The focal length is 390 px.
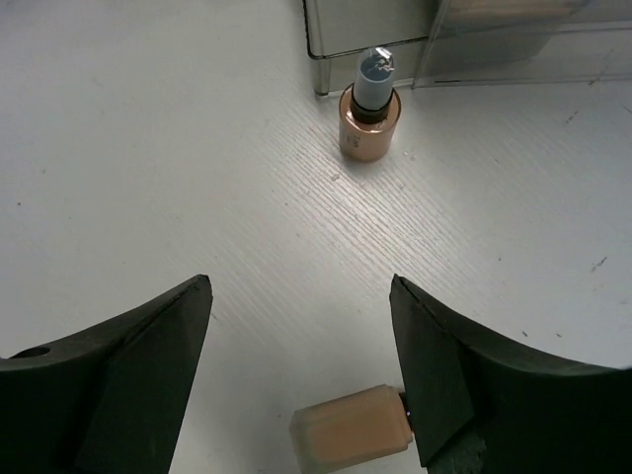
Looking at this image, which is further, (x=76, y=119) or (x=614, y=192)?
(x=76, y=119)

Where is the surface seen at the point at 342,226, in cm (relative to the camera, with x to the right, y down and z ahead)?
(1.8, -1.1, 27.1)

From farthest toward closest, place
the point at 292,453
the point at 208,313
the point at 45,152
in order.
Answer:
the point at 45,152, the point at 292,453, the point at 208,313

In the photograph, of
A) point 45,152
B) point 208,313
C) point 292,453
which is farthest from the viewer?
point 45,152

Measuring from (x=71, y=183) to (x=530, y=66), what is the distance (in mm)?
336

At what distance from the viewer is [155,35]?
0.30 meters

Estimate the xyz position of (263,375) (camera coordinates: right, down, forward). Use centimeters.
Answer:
(-3.6, 9.1, 26.3)

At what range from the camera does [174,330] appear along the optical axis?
4.47 inches

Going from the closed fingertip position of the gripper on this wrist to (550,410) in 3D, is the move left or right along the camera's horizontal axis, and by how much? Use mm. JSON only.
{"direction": "right", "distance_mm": 38}

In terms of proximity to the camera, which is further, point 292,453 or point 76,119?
point 76,119

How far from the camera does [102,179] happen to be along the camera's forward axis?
0.28 meters

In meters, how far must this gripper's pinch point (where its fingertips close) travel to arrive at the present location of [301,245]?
0.12

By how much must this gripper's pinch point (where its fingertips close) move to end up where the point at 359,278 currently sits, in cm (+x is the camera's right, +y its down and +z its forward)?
(3.6, 0.8, 11.7)

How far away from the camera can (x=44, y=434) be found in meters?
0.06

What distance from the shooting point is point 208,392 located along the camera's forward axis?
264mm

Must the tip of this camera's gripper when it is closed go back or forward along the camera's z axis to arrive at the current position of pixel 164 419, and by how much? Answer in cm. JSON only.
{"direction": "back", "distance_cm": 4.3}

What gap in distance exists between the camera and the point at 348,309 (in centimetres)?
26.4

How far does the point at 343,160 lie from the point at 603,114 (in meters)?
0.19

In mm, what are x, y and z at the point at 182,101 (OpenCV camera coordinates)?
(-101, -106, 288)

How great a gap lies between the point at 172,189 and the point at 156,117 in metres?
0.06

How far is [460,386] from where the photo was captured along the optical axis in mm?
80

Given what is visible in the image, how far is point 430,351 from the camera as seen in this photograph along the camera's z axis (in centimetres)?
10.2

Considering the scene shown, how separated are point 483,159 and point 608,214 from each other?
9.1 cm

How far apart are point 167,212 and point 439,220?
0.19 metres

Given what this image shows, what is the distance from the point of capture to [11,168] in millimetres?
291

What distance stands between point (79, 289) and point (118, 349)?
0.23 m

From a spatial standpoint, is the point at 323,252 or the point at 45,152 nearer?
the point at 323,252
